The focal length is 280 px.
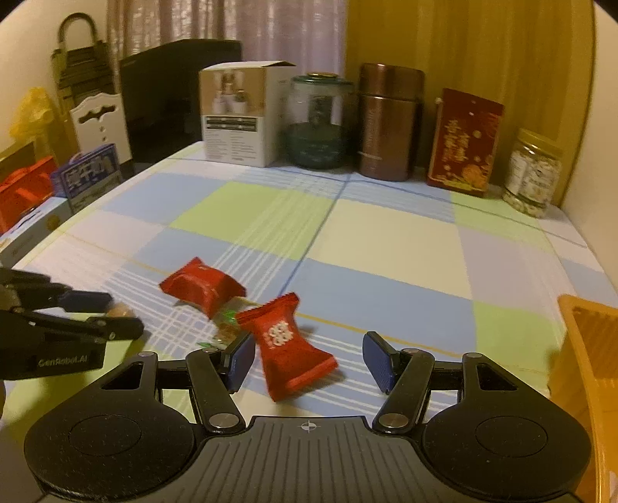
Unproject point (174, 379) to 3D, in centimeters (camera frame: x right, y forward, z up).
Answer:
(-4.3, 8.2, -3.6)

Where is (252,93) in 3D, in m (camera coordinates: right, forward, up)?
(-0.088, 0.398, 0.278)

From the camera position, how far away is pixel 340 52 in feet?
3.38

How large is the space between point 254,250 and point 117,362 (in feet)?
0.57

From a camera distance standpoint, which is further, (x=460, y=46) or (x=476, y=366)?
(x=460, y=46)

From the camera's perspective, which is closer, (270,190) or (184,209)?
(184,209)

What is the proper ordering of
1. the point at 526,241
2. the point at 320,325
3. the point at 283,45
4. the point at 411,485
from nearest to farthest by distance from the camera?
the point at 411,485 → the point at 320,325 → the point at 526,241 → the point at 283,45

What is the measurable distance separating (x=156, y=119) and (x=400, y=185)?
714 mm

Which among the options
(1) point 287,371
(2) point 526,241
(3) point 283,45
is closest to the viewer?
(1) point 287,371

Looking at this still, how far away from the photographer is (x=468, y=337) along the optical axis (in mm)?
207

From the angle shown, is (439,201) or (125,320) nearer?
(125,320)

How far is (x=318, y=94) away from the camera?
15.63 inches

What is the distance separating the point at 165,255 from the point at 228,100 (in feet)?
0.98

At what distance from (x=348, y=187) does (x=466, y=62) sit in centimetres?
33.2

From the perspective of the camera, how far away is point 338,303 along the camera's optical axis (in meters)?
0.24

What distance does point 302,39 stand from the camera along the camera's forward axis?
1.06 metres

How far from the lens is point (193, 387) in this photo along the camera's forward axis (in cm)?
7.0

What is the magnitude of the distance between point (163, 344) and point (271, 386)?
0.310 ft

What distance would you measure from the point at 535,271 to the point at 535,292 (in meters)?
0.04

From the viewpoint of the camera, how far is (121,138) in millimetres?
1127

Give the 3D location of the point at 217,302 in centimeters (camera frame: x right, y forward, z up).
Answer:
(-6.8, 21.2, -2.6)

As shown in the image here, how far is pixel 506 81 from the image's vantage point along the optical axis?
1.135 feet

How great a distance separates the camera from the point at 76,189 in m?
0.61
